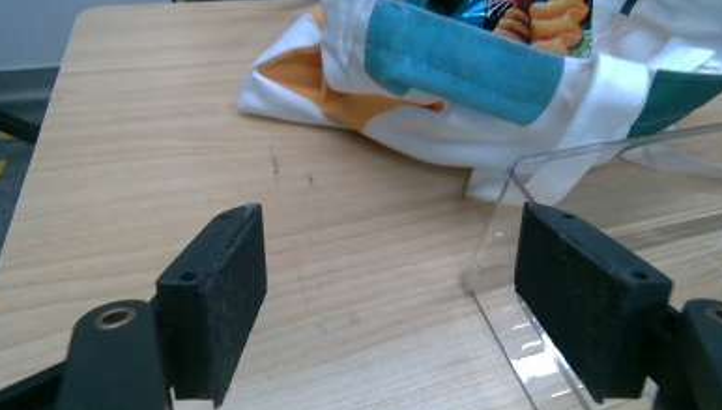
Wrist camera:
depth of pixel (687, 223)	27 cm.
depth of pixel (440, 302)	21 cm.
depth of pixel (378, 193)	26 cm.
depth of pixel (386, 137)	26 cm.
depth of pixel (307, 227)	24 cm.
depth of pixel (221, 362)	7 cm.
